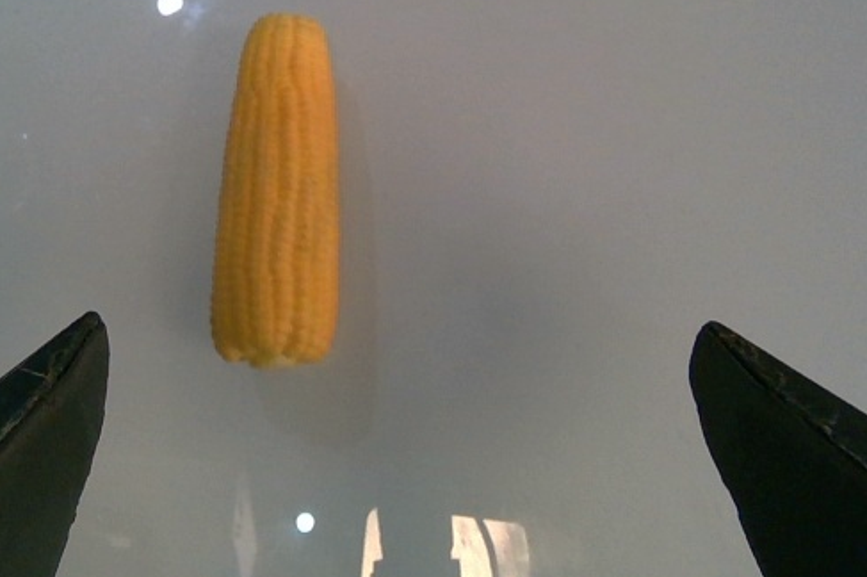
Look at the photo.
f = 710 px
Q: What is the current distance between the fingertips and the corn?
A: 17.4 cm
